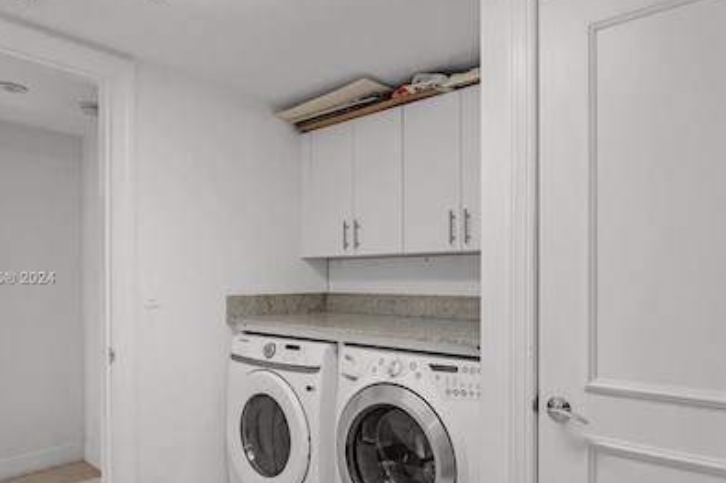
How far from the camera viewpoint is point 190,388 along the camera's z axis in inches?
98.2

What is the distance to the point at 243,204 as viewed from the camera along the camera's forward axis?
277 cm

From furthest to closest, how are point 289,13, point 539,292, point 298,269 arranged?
1. point 298,269
2. point 289,13
3. point 539,292

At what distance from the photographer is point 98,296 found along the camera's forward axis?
11.3ft

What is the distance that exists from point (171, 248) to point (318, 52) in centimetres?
112

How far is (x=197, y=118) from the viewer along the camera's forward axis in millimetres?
2623

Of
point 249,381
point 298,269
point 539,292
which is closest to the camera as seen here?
point 539,292

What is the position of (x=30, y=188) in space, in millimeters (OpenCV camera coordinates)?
(-2069, -318, 3439)

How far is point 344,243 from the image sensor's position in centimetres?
278

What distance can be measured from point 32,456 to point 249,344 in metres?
1.93

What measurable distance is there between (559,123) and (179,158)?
5.96 feet

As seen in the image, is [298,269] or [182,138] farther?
[298,269]

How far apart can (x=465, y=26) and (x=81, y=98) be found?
2.10m

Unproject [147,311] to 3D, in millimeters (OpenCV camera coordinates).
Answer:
(-960, 325, 2382)

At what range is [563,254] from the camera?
1350mm

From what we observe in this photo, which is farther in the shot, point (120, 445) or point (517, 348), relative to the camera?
point (120, 445)

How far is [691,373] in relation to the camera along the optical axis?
113cm

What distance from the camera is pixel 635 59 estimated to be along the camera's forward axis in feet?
4.16

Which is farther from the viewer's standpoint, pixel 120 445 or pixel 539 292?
pixel 120 445

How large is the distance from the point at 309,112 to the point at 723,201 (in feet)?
6.87

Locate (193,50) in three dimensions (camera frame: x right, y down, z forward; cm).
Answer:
(-71, -81, 232)

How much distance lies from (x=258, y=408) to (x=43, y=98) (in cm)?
201

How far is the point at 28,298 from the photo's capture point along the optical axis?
3387 millimetres
